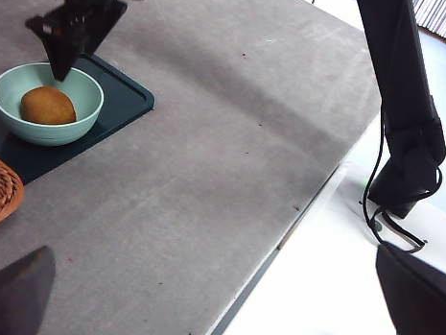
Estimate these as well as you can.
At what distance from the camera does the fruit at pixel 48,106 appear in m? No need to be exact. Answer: 0.51 metres
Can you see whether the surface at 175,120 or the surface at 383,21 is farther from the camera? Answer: The surface at 175,120
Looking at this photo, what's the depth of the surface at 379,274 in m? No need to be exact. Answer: 0.12 metres
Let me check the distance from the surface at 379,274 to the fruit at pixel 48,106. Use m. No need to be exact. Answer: 0.47 metres
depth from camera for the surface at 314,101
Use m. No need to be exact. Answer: 0.75 metres
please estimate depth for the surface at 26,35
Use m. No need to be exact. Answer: 0.67 metres
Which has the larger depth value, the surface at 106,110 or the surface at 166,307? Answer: The surface at 106,110
